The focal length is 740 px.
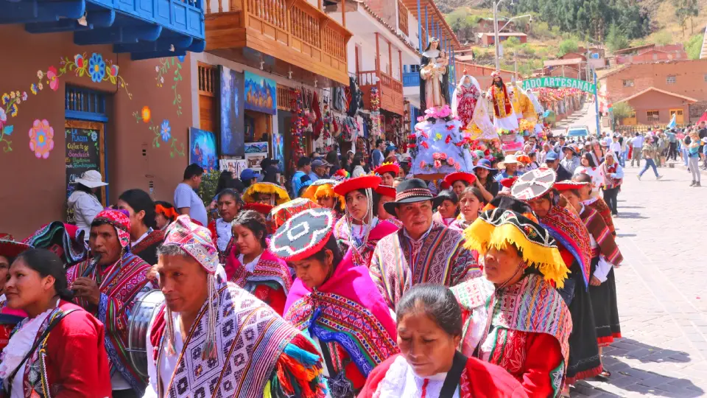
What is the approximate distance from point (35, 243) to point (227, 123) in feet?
28.9

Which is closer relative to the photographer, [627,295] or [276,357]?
[276,357]

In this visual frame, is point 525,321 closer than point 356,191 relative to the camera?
Yes

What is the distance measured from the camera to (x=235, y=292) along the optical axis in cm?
311

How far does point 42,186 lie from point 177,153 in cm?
345

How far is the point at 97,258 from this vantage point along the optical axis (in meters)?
4.42

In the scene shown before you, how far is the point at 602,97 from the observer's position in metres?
79.2

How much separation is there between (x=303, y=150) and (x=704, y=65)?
238ft

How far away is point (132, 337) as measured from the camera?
12.7ft

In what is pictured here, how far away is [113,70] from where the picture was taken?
9.82 meters

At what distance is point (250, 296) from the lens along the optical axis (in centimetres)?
311

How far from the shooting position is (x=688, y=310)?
28.2 feet

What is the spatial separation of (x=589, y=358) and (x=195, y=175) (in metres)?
5.83

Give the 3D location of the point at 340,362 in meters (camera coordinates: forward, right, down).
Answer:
(3.46, -0.06, 0.77)

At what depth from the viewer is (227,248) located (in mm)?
5609

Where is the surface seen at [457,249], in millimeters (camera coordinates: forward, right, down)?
(4613, 653, 316)

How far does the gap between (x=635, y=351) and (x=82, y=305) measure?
5409 mm

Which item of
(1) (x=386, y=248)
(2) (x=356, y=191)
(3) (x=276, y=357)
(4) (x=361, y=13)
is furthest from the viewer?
(4) (x=361, y=13)

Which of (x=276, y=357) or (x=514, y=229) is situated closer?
(x=276, y=357)

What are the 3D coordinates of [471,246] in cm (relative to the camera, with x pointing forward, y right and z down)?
(377, 61, 24)

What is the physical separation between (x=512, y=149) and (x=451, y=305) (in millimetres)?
13917

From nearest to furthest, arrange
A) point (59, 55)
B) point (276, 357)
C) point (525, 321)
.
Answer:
1. point (276, 357)
2. point (525, 321)
3. point (59, 55)

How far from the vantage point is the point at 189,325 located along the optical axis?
3035 mm
